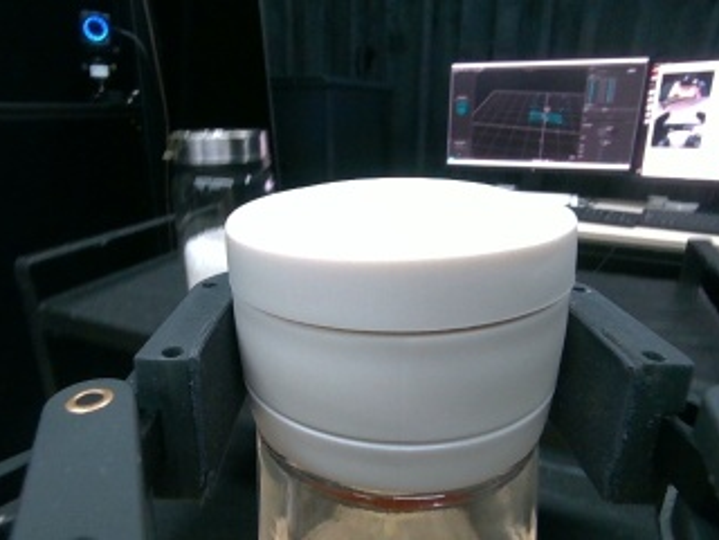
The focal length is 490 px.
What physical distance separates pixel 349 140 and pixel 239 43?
1.926 feet

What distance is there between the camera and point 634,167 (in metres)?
1.764

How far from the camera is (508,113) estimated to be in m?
1.872

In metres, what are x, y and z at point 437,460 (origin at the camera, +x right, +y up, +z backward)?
(0.011, -0.027, -0.071)

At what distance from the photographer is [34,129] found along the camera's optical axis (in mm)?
1174

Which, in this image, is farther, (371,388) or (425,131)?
(425,131)

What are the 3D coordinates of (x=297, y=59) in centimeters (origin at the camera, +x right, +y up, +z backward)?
(-30.6, 103.7, -239.6)

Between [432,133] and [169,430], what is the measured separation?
226.4cm

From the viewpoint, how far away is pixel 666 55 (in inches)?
69.90

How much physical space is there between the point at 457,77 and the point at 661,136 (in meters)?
0.747

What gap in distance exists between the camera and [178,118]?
1.452 m

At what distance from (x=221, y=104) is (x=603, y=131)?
1329 millimetres

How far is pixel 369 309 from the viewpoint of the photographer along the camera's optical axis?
6.3cm

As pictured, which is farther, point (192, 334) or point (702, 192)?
point (702, 192)

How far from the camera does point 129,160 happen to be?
4.749 feet

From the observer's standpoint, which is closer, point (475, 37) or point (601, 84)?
point (601, 84)

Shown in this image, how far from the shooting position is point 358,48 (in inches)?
88.82

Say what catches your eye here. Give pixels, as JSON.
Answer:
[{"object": "cap", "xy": [401, 255]}]
